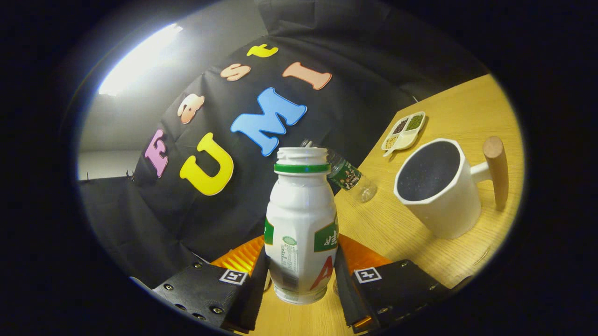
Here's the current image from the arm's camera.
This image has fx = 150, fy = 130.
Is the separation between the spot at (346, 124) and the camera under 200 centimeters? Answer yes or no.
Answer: yes
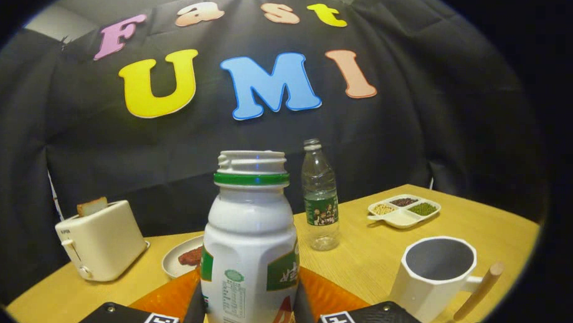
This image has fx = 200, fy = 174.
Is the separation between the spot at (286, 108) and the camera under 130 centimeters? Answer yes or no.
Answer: yes
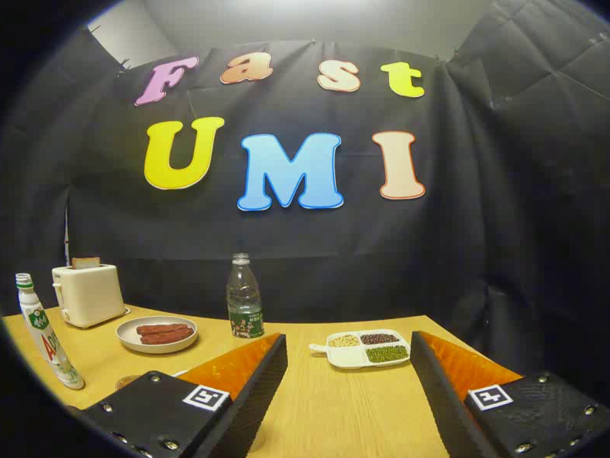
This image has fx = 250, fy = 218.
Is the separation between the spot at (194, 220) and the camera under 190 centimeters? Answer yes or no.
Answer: yes
